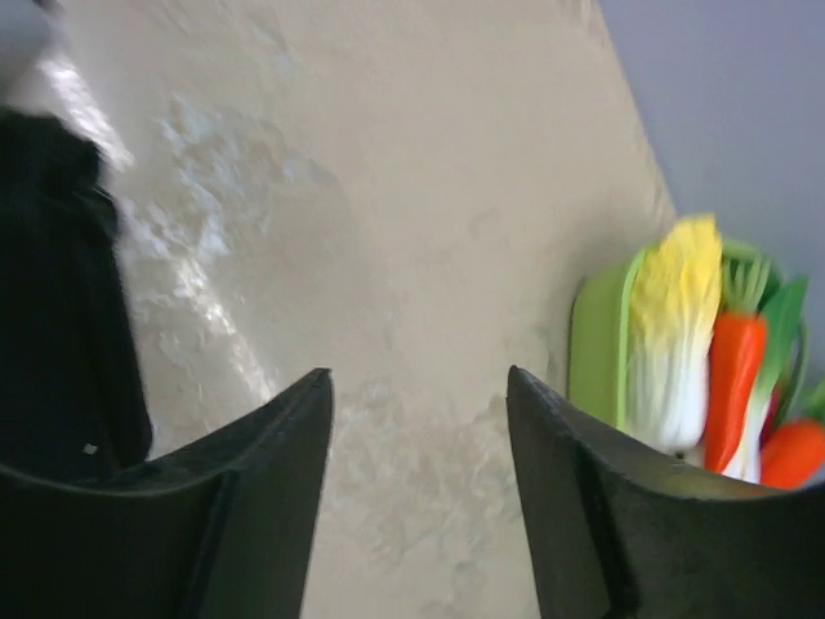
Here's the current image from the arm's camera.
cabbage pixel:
<670, 335>
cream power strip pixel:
can't see any cream power strip
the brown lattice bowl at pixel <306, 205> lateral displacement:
not in this picture
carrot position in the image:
<735, 374>
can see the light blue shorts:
no
